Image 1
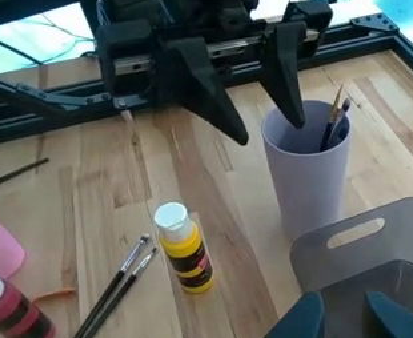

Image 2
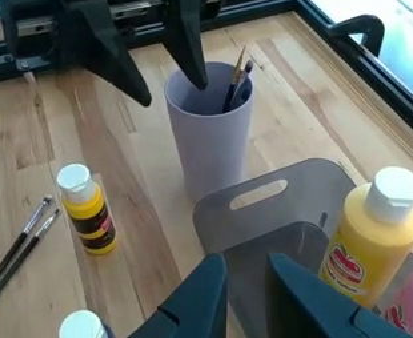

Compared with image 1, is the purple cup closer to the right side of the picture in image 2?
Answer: no
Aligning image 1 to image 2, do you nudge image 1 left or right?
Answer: left
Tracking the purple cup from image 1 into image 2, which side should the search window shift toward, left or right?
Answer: left
